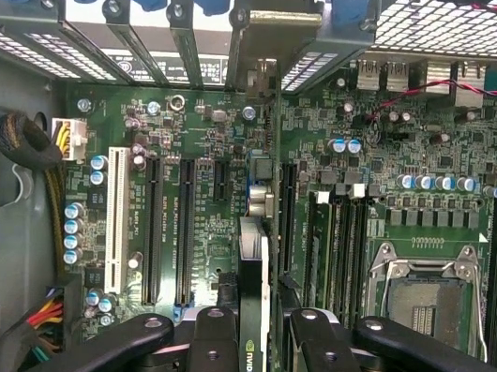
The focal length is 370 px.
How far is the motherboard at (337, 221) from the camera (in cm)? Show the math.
Actual size ~ 27.2 cm
Edge pixels: (64, 244), (493, 209)
Size in the image = sqrt((493 - 64)**2 + (244 - 209)**2) = 430 px
Distance = focal length * actual size / size in the image = 370 * 27.2 / 430 = 23.4 cm
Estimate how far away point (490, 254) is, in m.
0.240
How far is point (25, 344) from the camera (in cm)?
17.3
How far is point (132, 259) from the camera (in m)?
0.223
